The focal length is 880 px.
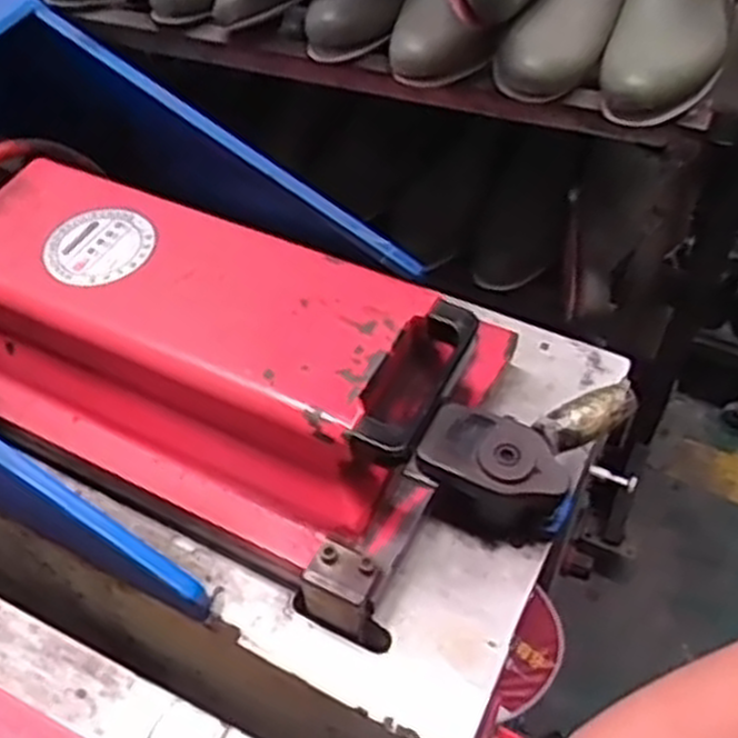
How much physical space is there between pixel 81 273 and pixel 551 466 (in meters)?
0.41

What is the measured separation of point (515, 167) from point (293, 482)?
1.821ft

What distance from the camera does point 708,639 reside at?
1.56 m

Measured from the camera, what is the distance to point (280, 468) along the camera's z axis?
0.66 m

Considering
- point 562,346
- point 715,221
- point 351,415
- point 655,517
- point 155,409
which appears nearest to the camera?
point 351,415

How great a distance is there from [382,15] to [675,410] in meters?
1.25

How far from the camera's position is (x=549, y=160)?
102.4 centimetres

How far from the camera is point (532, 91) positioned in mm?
724

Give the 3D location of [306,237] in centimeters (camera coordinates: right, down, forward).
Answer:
(-6.4, -13.3, 87.9)

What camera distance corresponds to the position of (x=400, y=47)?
75.5 cm

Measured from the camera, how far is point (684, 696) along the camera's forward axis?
0.46 meters

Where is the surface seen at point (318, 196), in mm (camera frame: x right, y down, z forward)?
(-50, -169, 850)

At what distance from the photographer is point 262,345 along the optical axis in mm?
667

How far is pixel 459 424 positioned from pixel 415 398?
0.05m

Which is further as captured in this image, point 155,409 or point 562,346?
point 562,346

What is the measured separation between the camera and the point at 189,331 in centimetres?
67.9

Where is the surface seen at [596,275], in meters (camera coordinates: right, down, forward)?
(0.228, -0.095, 0.892)

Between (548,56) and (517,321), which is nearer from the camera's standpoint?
(548,56)

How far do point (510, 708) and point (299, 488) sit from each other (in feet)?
1.42

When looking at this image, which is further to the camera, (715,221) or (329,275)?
(715,221)

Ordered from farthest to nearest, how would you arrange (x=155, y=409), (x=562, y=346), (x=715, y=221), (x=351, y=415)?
(x=715, y=221)
(x=562, y=346)
(x=155, y=409)
(x=351, y=415)

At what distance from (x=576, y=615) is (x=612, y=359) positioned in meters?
0.85

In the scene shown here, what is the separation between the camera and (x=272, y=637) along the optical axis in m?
0.66
